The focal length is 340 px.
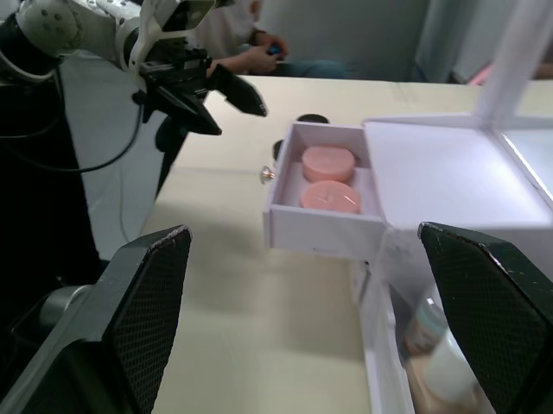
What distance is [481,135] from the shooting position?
12.12 inches

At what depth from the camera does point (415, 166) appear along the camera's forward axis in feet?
0.896

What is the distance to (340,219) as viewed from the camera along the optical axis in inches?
10.11

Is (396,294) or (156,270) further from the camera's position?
(396,294)

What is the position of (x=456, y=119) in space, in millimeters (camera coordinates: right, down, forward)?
(174, -84, 325)

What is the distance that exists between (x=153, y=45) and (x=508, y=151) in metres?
0.316

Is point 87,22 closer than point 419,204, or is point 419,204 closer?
point 419,204

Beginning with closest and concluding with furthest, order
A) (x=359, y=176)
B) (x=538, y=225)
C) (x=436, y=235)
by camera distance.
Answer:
1. (x=436, y=235)
2. (x=538, y=225)
3. (x=359, y=176)

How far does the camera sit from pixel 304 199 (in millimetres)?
295

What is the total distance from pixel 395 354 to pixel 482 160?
171 millimetres

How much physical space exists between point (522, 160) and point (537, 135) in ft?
0.178

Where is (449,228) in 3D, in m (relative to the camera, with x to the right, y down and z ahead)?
(0.049, 0.006, 0.095)

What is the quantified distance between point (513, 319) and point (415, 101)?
2.244ft

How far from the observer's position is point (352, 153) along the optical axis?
1.195 ft

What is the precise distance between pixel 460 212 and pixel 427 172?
48 mm

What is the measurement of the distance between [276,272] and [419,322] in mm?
147

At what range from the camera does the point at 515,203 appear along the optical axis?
0.780 feet

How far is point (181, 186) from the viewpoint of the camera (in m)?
0.458

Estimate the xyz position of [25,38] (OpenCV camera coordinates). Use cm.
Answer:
(-23.8, -16.0, 31.9)

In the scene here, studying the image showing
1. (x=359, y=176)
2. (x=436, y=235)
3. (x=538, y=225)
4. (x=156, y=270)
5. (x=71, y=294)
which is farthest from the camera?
(x=71, y=294)

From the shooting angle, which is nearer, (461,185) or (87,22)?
(461,185)

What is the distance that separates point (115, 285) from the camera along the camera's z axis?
0.211 feet

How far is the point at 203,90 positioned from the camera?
33.9 cm
